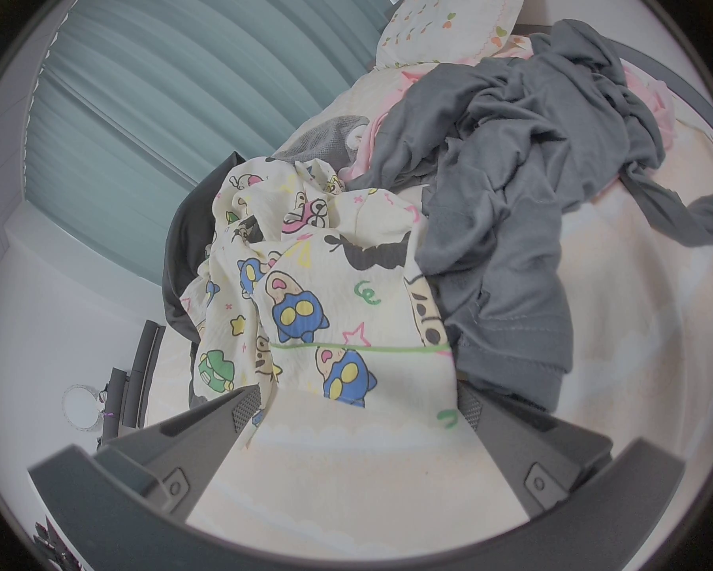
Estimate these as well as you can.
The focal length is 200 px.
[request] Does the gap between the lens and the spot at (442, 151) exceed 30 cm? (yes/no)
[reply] no
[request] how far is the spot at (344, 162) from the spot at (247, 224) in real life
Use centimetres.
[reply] 14.4 cm
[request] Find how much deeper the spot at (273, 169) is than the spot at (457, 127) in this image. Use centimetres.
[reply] 7.6 cm
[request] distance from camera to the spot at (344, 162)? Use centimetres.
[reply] 23.5 cm
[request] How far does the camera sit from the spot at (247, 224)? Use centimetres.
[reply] 18.2 cm
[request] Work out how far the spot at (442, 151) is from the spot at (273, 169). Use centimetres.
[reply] 17.2 cm
